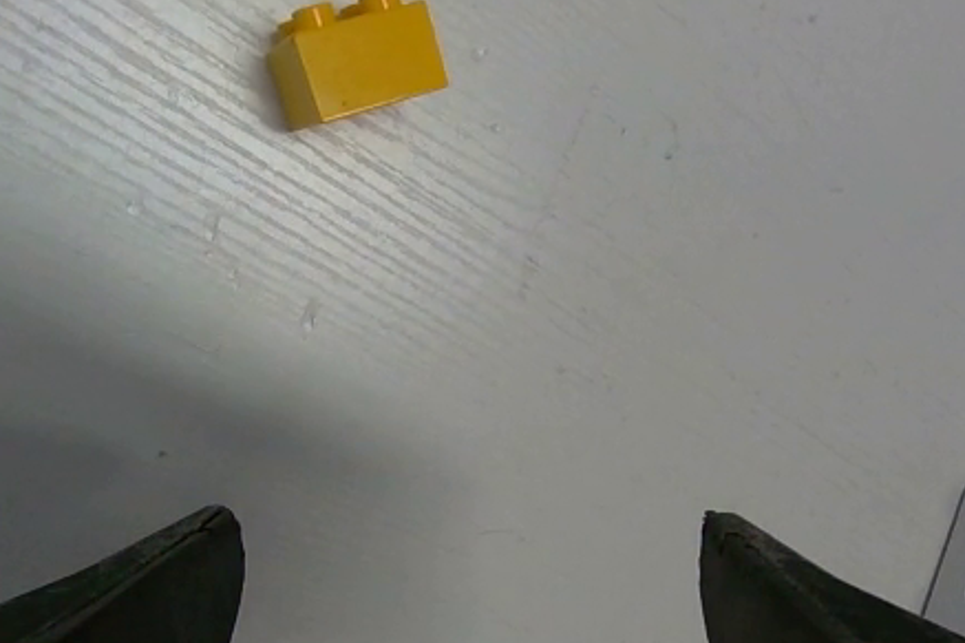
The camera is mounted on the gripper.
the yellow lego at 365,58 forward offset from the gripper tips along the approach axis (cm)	10.3
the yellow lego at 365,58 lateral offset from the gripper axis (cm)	left by 2.5
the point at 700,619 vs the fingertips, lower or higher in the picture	lower
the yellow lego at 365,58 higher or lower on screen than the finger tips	higher
